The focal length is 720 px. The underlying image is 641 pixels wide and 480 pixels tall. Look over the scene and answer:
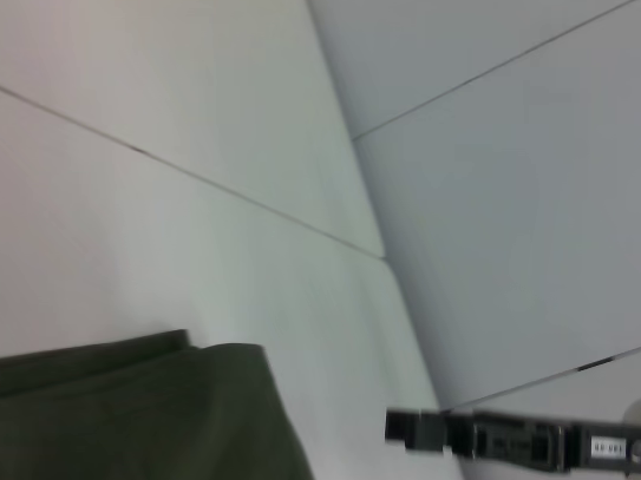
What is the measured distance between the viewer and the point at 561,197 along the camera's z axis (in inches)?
33.39

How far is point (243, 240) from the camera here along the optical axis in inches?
23.05

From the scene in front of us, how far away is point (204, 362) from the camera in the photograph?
35.8 cm

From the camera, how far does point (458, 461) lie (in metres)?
0.834

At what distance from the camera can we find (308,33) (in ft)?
3.287

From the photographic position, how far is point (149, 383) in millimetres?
344

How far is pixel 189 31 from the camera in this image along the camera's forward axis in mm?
658

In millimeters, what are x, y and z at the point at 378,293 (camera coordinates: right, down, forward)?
(67, 62, 829)

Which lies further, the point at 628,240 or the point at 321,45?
the point at 321,45

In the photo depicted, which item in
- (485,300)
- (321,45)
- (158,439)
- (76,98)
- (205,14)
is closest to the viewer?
(158,439)

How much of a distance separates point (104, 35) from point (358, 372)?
0.367 m

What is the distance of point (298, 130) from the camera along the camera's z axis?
809mm

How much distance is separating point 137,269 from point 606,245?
1.882ft

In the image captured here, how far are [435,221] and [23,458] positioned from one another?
2.272ft

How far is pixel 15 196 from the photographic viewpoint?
0.380 m

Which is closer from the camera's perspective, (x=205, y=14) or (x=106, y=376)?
(x=106, y=376)

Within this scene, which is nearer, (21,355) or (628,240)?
(21,355)

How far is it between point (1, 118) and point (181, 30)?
0.279 m

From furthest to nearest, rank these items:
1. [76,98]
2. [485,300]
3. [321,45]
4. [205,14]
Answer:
1. [321,45]
2. [485,300]
3. [205,14]
4. [76,98]

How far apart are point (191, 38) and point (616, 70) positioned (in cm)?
49.4

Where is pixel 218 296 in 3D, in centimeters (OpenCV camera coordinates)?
(-7.3, 4.1, 51.5)

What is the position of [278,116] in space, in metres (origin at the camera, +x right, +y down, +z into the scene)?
(-0.045, -0.132, 0.773)

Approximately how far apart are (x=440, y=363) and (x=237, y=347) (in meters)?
0.551
